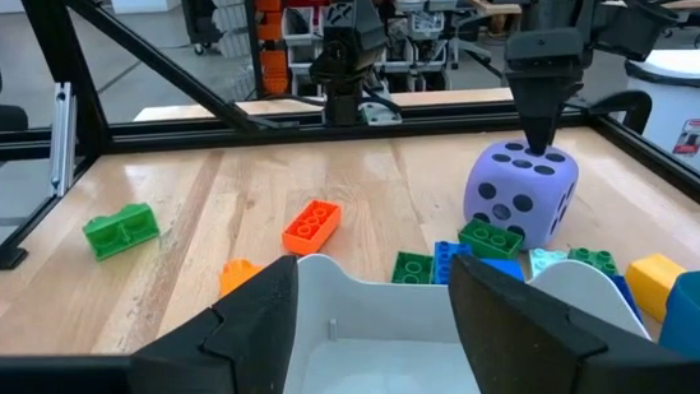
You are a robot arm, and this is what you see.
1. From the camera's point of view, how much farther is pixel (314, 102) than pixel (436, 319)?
39.3 centimeters
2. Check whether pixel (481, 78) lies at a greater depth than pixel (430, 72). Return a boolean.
true
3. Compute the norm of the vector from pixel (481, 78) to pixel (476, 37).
79.5 centimeters
